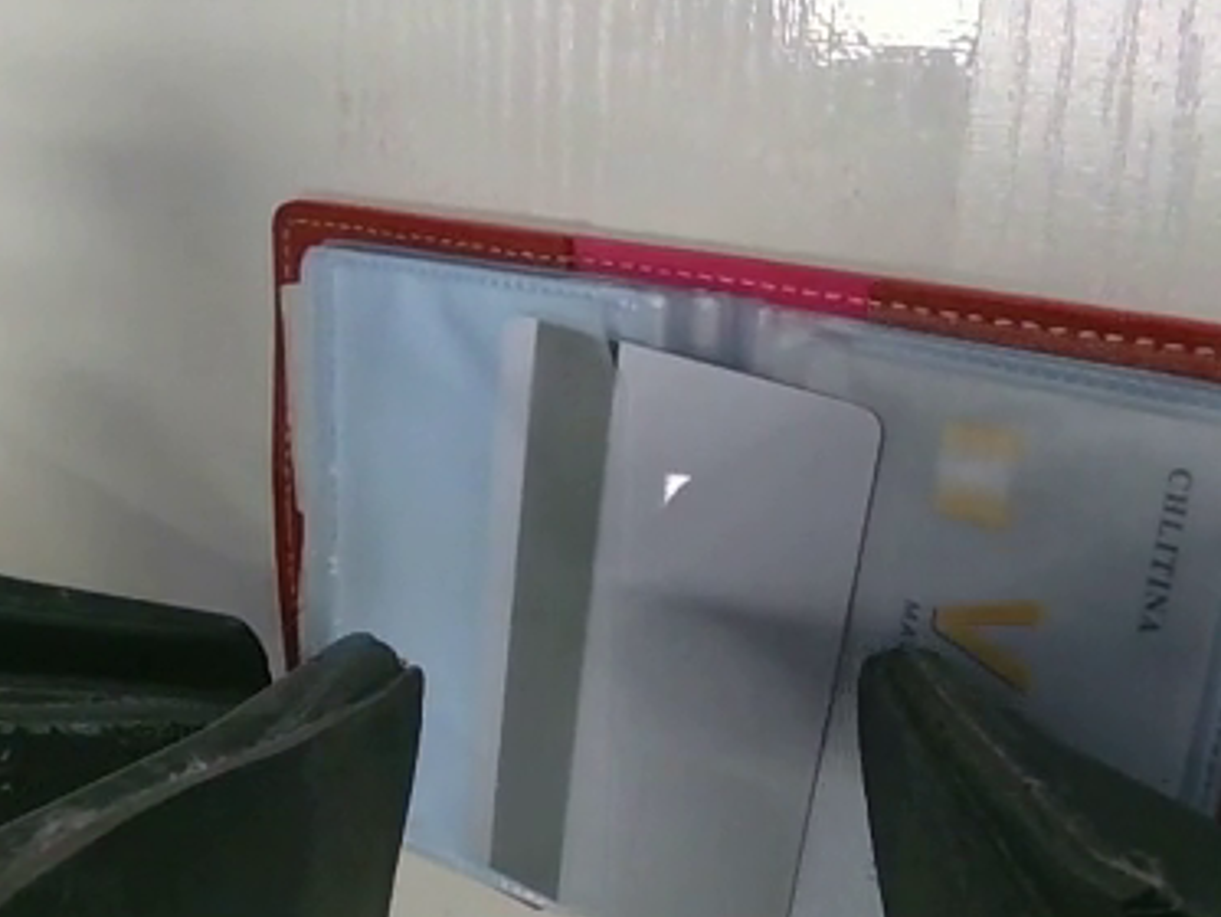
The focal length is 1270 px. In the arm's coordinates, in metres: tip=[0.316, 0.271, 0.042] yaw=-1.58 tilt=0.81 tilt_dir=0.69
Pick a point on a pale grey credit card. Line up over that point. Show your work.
Pale grey credit card: pixel (731, 636)
Spot straight below the gripper: (744, 639)
Error right in the image ≈ -0.002 m
Error up in the image ≈ 0.000 m
Image right, in the arm's axes = (cos(yaw), sin(yaw)) = (cos(-1.58), sin(-1.58)) = (-0.009, -1.000)
Image up, in the arm's axes = (-sin(yaw), cos(yaw)) = (1.000, -0.009)
Move = error right * image right + error up * image up = -0.002 * (-0.009, -1.000) + 0.000 * (1.000, -0.009) = (0.000, 0.002) m
New position = tip + move = (0.316, 0.271) + (0.000, 0.002) = (0.316, 0.273) m
Length of the move = sqrt(0.000^2 + 0.002^2) = 0.002 m
Lined up before the move (within 0.02 m)? 0.002 < 0.02, so yes
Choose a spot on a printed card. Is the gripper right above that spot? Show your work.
Printed card: pixel (1091, 571)
Spot straight below the gripper: (744, 639)
Error right in the image ≈ 0.042 m
Error up in the image ≈ 0.016 m
Image right, in the arm's axes = (cos(yaw), sin(yaw)) = (cos(-1.58), sin(-1.58)) = (-0.009, -1.000)
Image up, in the arm's axes = (-sin(yaw), cos(yaw)) = (1.000, -0.009)
Move = error right * image right + error up * image up = 0.042 * (-0.009, -1.000) + 0.016 * (1.000, -0.009) = (0.016, -0.042) m
New position = tip + move = (0.316, 0.271) + (0.016, -0.042) = (0.332, 0.229) m
Length of the move = sqrt(0.016^2 + (-0.042)^2) = 0.045 m
Lined up (within 0.02 m)? 0.045 >= 0.02, so no
